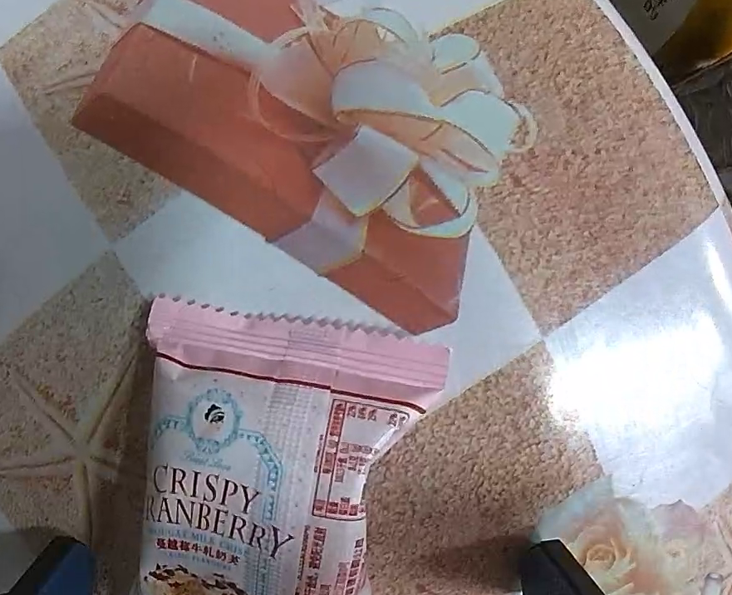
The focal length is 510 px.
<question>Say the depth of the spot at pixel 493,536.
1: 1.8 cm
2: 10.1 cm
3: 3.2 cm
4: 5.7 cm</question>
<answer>2: 10.1 cm</answer>
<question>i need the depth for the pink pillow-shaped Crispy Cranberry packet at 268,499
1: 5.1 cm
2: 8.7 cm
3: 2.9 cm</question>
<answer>2: 8.7 cm</answer>
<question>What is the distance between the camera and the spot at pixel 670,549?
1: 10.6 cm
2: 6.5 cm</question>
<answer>1: 10.6 cm</answer>
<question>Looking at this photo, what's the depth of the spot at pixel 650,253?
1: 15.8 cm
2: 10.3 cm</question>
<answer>2: 10.3 cm</answer>
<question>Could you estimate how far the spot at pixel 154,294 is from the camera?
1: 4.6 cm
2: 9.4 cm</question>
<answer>2: 9.4 cm</answer>
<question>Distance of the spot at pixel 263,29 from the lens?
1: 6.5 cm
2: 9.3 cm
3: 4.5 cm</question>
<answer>2: 9.3 cm</answer>
